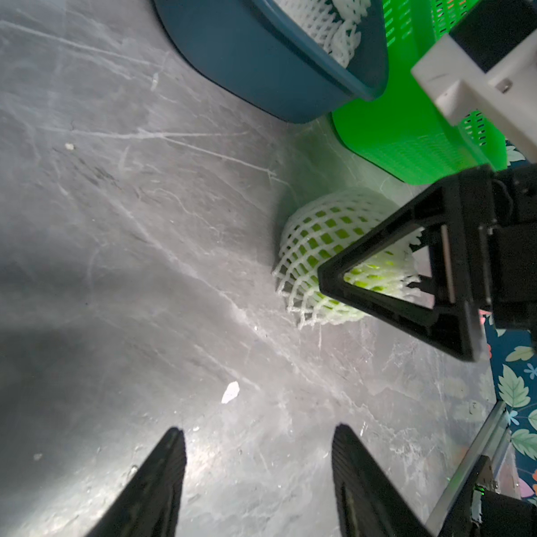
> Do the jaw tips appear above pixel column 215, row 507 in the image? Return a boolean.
True
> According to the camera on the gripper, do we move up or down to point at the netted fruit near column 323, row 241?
up
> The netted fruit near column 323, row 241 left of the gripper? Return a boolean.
False
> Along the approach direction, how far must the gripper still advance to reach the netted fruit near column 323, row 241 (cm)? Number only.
10.3
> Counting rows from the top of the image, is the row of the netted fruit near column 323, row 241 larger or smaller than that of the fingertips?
Smaller
